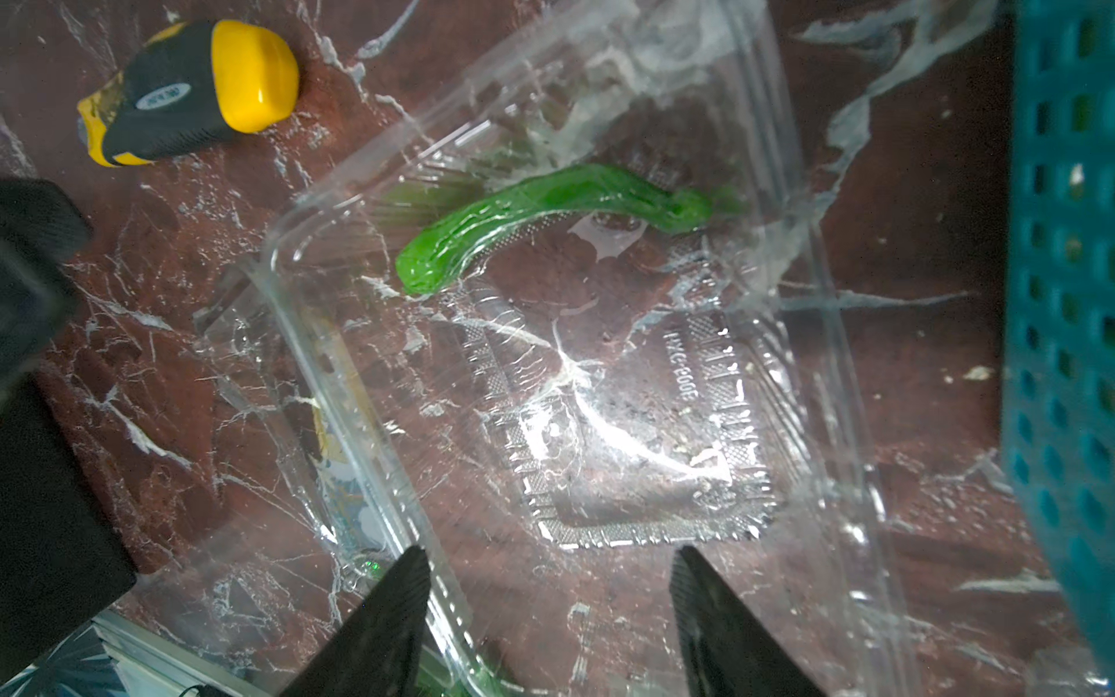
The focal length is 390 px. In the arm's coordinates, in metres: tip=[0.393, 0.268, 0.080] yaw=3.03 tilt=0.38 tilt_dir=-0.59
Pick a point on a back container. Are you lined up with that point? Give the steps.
Back container: at (571, 415)
Spot straight below the gripper: (606, 431)
Offset right in the image ≈ -0.015 m
Offset up in the image ≈ 0.004 m
Image right, in the arm's axes = (cos(yaw), sin(yaw)) = (cos(3.03), sin(3.03)) = (-0.994, 0.111)
Image up, in the arm's axes = (-sin(yaw), cos(yaw)) = (-0.111, -0.994)
Move = offset right · image right + offset up · image up = -0.015 · (-0.994, 0.111) + 0.004 · (-0.111, -0.994) = (0.014, -0.006) m
New position = tip + move = (0.393, 0.268) + (0.014, -0.006) = (0.407, 0.262) m
Length of the move = √(0.014² + (-0.006)²) = 0.015 m
Lined up (within 0.02 m)? 0.015 < 0.02, so yes
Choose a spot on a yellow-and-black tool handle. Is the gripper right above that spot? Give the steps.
Yellow-and-black tool handle: at (207, 85)
Spot straight below the gripper: (606, 431)
Offset right in the image ≈ -0.147 m
Offset up in the image ≈ 0.118 m
Image right, in the arm's axes = (cos(yaw), sin(yaw)) = (cos(3.03), sin(3.03)) = (-0.994, 0.111)
Image up, in the arm's axes = (-sin(yaw), cos(yaw)) = (-0.111, -0.994)
Move = offset right · image right + offset up · image up = -0.147 · (-0.994, 0.111) + 0.118 · (-0.111, -0.994) = (0.133, -0.134) m
New position = tip + move = (0.393, 0.268) + (0.133, -0.134) = (0.526, 0.134) m
Length of the move = √(0.133² + (-0.134)²) = 0.189 m
Lined up (within 0.02 m)? 0.189 ≥ 0.02, so no
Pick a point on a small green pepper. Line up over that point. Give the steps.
Small green pepper: at (582, 187)
Spot straight below the gripper: (606, 431)
Offset right in the image ≈ -0.009 m
Offset up in the image ≈ 0.084 m
Image right, in the arm's axes = (cos(yaw), sin(yaw)) = (cos(3.03), sin(3.03)) = (-0.994, 0.111)
Image up, in the arm's axes = (-sin(yaw), cos(yaw)) = (-0.111, -0.994)
Move = offset right · image right + offset up · image up = -0.009 · (-0.994, 0.111) + 0.084 · (-0.111, -0.994) = (0.000, -0.084) m
New position = tip + move = (0.393, 0.268) + (0.000, -0.084) = (0.393, 0.184) m
Length of the move = √(0.000² + (-0.084)²) = 0.084 m
Lined up before moving (within 0.02 m)? 0.084 ≥ 0.02, so no
